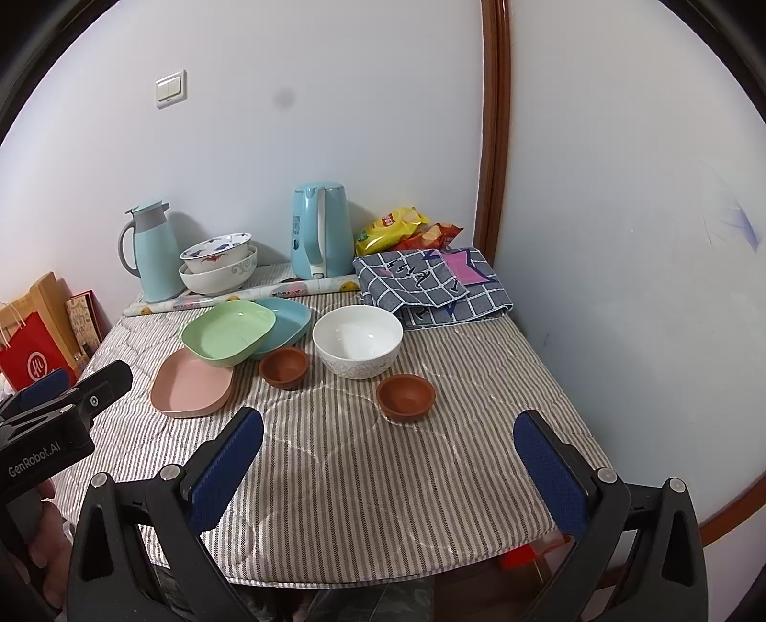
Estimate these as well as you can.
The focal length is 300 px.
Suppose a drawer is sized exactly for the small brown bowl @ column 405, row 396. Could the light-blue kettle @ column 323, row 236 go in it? no
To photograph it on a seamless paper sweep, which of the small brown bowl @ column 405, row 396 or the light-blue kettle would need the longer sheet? the light-blue kettle
